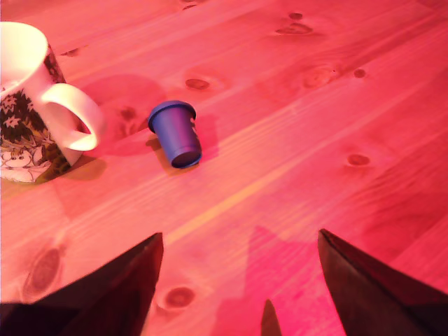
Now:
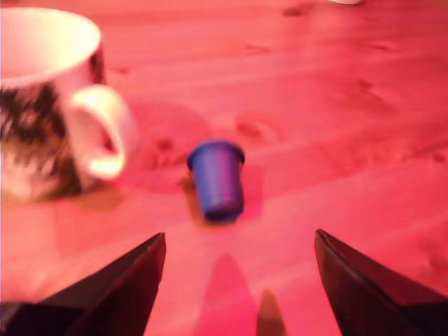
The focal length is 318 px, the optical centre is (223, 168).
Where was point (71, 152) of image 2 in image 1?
[52, 140]
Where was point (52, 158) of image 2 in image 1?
[39, 148]
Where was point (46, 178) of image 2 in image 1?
[40, 164]
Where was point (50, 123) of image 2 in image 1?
[29, 123]
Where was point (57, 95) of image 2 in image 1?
[28, 100]
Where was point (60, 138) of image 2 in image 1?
[41, 132]
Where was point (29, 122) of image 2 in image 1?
[12, 126]
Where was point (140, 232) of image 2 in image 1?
[126, 189]
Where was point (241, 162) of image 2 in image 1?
[193, 118]
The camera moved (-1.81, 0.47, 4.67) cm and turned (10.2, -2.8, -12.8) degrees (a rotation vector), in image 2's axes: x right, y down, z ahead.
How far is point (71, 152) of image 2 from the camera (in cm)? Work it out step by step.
In image 1: (52, 140)
Lens distortion: small
Corrected for the turn = (52, 140) rotated by (-10.2, 2.8, 12.8) degrees = (77, 162)
Shift in y = 162 - 152 = 10 px
Pixels from centre = 162 - 168 = -6 px
Depth = (focal length * move down - pixels from centre * move ahead) / shift = (318 * 0.47 - (-6) * 4.67) / 10 = (149.46 - (-28.02)) / 10 = 177.48 / 10 = 17.7 cm
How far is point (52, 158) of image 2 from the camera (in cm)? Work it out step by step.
In image 1: (39, 148)
Lens distortion: small
Corrected for the turn = (39, 148) rotated by (-10.2, 2.8, 12.8) degrees = (63, 167)
Shift in x = 63 - 52 = 11 px
Pixels from centre = 63 - 223 = -160 px
Depth = (focal length * move right - pixels from centre * move ahead) / shift = (318 * (-1.81) - (-160) * 4.67) / 11 = (-575.58 - (-747.2)) / 11 = 171.62 / 11 = 15.6 cm
